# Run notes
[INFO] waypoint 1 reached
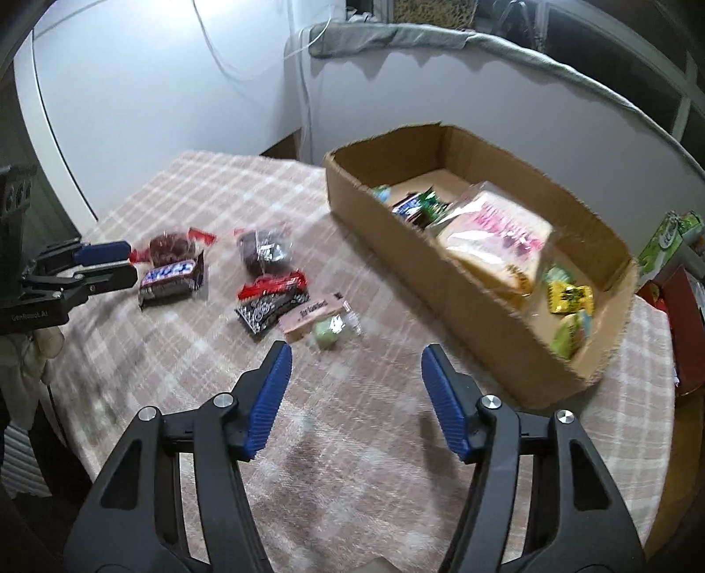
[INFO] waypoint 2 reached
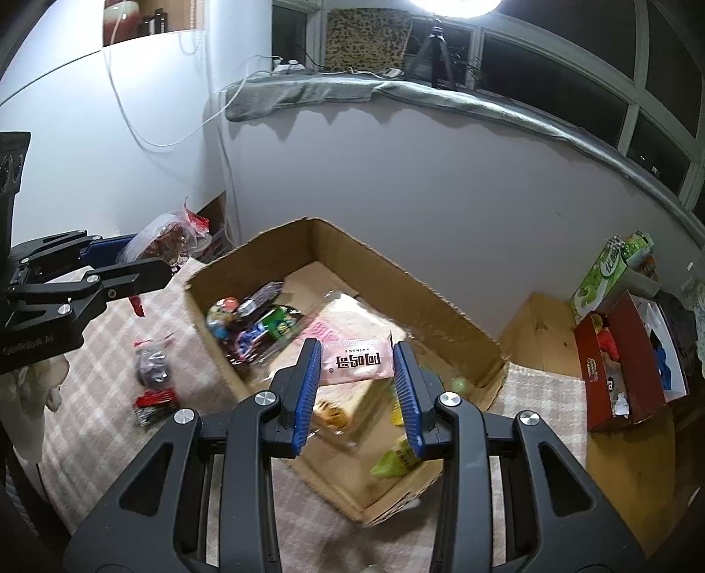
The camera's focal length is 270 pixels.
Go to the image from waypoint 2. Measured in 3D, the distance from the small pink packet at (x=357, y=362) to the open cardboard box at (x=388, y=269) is 14.3 cm.
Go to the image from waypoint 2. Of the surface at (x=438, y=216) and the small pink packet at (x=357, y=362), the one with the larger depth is the surface at (x=438, y=216).
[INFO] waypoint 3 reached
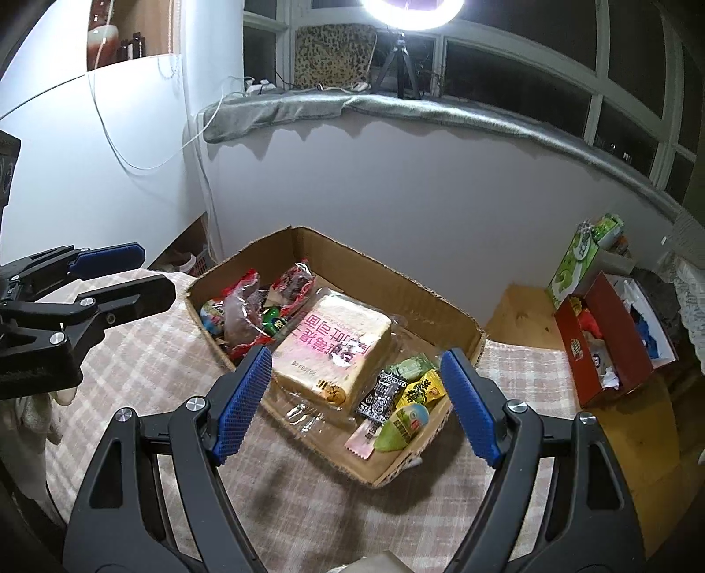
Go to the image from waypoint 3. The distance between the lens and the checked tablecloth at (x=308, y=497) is 16.1 cm.
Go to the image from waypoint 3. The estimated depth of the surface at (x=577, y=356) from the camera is 46.7 cm.
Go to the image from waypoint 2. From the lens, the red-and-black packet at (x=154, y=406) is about 18.2 cm away.
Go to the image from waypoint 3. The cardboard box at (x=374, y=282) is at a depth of 28.9 cm.
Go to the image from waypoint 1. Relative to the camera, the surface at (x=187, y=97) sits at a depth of 36.4 cm.
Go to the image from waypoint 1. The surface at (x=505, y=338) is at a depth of 12.7 cm.
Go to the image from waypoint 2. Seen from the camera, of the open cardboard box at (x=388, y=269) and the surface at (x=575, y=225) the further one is the surface at (x=575, y=225).
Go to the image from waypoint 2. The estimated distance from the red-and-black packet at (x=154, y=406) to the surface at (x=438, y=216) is 63.0 cm.
